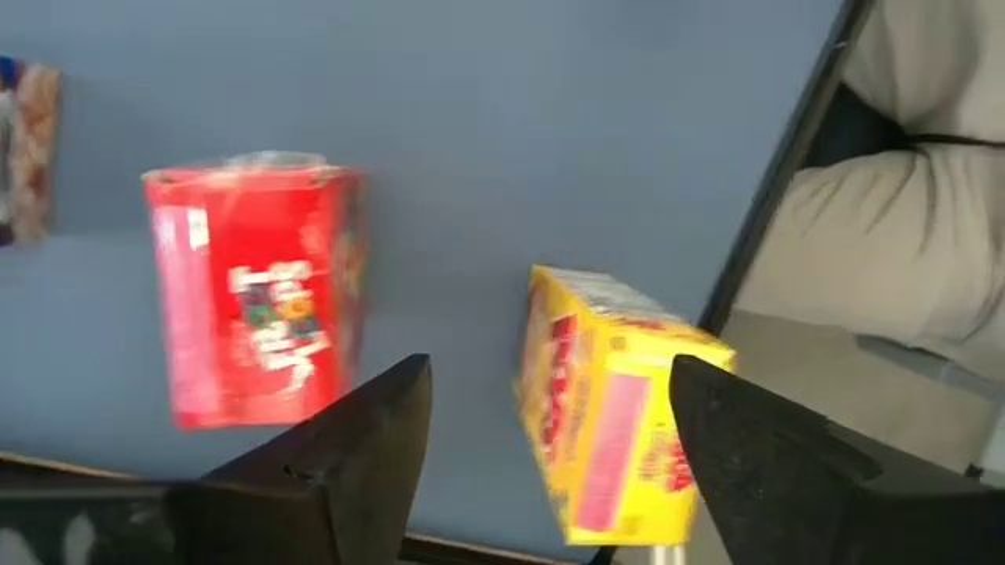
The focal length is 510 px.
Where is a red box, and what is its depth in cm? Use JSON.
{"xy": [259, 240], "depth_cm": 12.4}
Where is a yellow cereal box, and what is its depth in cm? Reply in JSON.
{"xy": [605, 339], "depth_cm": 16.1}
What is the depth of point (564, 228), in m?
0.265
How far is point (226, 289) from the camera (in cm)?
12.3
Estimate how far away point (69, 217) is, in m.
0.215
